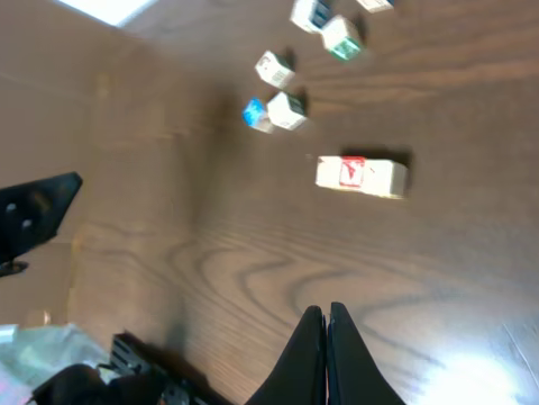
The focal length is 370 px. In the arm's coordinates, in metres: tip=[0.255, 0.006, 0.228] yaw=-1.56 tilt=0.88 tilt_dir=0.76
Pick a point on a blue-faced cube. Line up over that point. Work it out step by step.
Blue-faced cube: pixel (256, 117)
Where the gripper would land: (521, 289)
Offset right in the image ≈ -0.284 m
Offset up in the image ≈ 0.203 m
Image right, in the arm's axes = (cos(yaw), sin(yaw)) = (cos(-1.56), sin(-1.56)) = (0.011, -1.000)
Image up, in the arm's axes = (-sin(yaw), cos(yaw)) = (1.000, 0.011)
Move = offset right * image right + offset up * image up = -0.284 * (0.011, -1.000) + 0.203 * (1.000, 0.011) = (0.200, 0.286) m
New position = tip + move = (0.255, 0.006) + (0.200, 0.286) = (0.455, 0.292) m
Distance to move = sqrt(0.200^2 + 0.286^2) = 0.349 m
Lined up to begin with (within 0.02 m)? 0.349 >= 0.02, so no
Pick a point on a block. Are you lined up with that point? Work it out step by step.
Block: pixel (348, 173)
Where the gripper would land: (521, 289)
Offset right in the image ≈ -0.140 m
Offset up in the image ≈ 0.107 m
Image right, in the arm's axes = (cos(yaw), sin(yaw)) = (cos(-1.56), sin(-1.56)) = (0.011, -1.000)
Image up, in the arm's axes = (-sin(yaw), cos(yaw)) = (1.000, 0.011)
Move = offset right * image right + offset up * image up = -0.140 * (0.011, -1.000) + 0.107 * (1.000, 0.011) = (0.105, 0.141) m
New position = tip + move = (0.255, 0.006) + (0.105, 0.141) = (0.360, 0.147) m
Distance to move = sqrt(0.105^2 + 0.141^2) = 0.176 m
Lined up (within 0.02 m)? 0.176 >= 0.02, so no
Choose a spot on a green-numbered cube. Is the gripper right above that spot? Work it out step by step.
Green-numbered cube: pixel (340, 37)
Where the gripper would land: (521, 289)
Offset right in the image ≈ -0.146 m
Offset up in the image ≈ 0.256 m
Image right, in the arm's axes = (cos(yaw), sin(yaw)) = (cos(-1.56), sin(-1.56)) = (0.011, -1.000)
Image up, in the arm's axes = (-sin(yaw), cos(yaw)) = (1.000, 0.011)
Move = offset right * image right + offset up * image up = -0.146 * (0.011, -1.000) + 0.256 * (1.000, 0.011) = (0.254, 0.149) m
New position = tip + move = (0.255, 0.006) + (0.254, 0.149) = (0.509, 0.155) m
Distance to move = sqrt(0.254^2 + 0.149^2) = 0.294 m
Lined up (within 0.02 m)? 0.294 >= 0.02, so no
